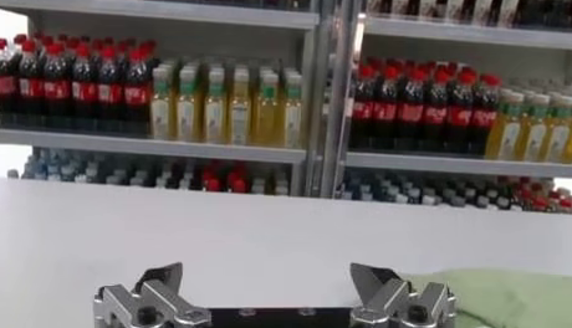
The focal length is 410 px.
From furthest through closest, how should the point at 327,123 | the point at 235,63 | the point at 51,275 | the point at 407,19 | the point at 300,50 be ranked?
1. the point at 300,50
2. the point at 235,63
3. the point at 407,19
4. the point at 327,123
5. the point at 51,275

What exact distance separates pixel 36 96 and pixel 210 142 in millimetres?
484

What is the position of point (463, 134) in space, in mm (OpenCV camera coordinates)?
(499, -82, 1222)

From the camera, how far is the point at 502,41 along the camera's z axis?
1161 mm

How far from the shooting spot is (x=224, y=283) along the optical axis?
0.393 meters

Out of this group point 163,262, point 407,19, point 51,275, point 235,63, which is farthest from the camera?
point 235,63

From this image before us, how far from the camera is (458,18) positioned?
1.160 meters

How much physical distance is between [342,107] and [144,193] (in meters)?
0.594

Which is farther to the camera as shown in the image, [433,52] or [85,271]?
[433,52]

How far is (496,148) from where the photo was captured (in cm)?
124.6

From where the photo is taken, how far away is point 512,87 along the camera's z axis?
4.394ft

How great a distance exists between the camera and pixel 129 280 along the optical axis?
0.378m

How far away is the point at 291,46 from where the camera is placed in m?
1.449

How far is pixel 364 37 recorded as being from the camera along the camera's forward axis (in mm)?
1427

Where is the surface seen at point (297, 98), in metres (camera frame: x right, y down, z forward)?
(0.029, -0.177, 1.130)

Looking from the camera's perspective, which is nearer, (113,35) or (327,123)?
(327,123)

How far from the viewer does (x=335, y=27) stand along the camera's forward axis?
3.274 feet

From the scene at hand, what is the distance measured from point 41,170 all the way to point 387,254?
3.760 ft

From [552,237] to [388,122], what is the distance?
0.635 m

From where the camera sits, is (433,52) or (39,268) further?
(433,52)

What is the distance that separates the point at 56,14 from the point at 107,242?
1.188 meters

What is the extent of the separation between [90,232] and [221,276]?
6.66 inches

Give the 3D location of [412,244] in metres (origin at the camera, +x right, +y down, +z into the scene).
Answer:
(0.155, 0.099, 0.525)
